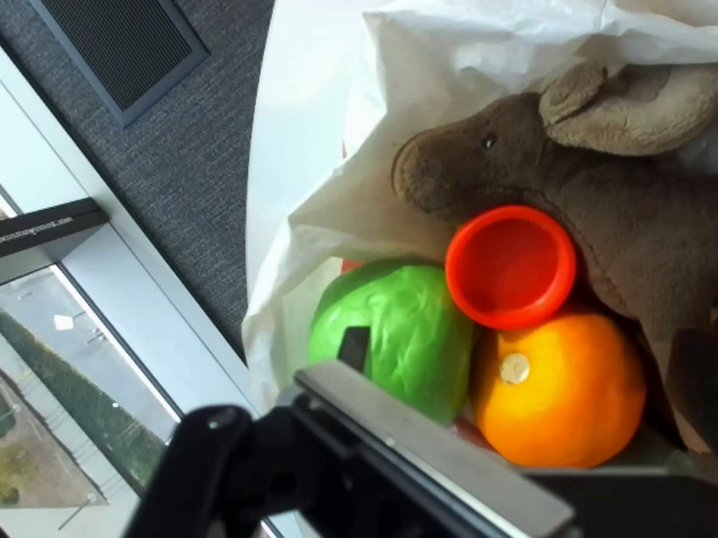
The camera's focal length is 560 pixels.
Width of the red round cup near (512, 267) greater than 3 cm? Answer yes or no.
yes
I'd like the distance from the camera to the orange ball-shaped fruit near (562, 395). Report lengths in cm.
From where the picture was taken, the orange ball-shaped fruit near (562, 395) is about 21.9 cm away.
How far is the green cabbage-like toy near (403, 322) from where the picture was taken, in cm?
The camera is separated from the green cabbage-like toy near (403, 322) by 22.2 cm.
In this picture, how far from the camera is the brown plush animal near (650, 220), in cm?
Along the camera's viewing axis, the brown plush animal near (650, 220) is 20.2 cm out.
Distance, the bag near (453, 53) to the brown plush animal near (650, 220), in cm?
From the bag near (453, 53) to the brown plush animal near (650, 220) it is 9.4 cm.
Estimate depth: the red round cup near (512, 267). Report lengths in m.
The red round cup near (512, 267) lies at roughly 0.222 m from the camera.
